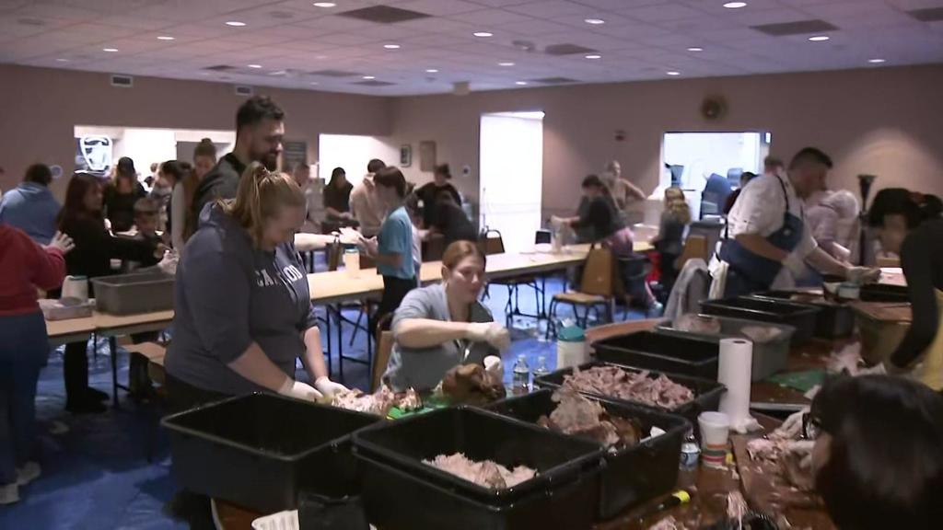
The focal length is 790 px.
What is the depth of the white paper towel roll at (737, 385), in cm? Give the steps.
Edge pixels: (735, 337), (734, 430)
True size ~ 24.4 cm
Size in pixels = sqrt((735 - 734)**2 + (430 - 337)**2) = 93 px
Distance from the camera = focal length * true size / size in pixels = 790 * 24.4 / 93 = 207.3 cm
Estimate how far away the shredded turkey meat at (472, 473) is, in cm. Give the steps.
Edge pixels: (424, 459), (529, 480)
True size ~ 20.0 cm
Size in pixels = sqrt((529 - 424)**2 + (480 - 459)**2) = 107 px
Distance from the camera = focal length * true size / size in pixels = 790 * 20.0 / 107 = 147.7 cm
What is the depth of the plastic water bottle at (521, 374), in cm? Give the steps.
Edge pixels: (521, 354), (519, 395)
True size ~ 11.9 cm
Size in pixels = sqrt((521 - 519)**2 + (395 - 354)**2) = 41 px
Distance from the camera = focal length * true size / size in pixels = 790 * 11.9 / 41 = 229.3 cm
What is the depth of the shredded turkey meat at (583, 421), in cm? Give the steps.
Edge pixels: (551, 410), (639, 439)
True size ~ 19.6 cm
Size in pixels = sqrt((639 - 551)**2 + (439 - 410)**2) = 93 px
Distance from the camera = focal length * true size / size in pixels = 790 * 19.6 / 93 = 166.5 cm
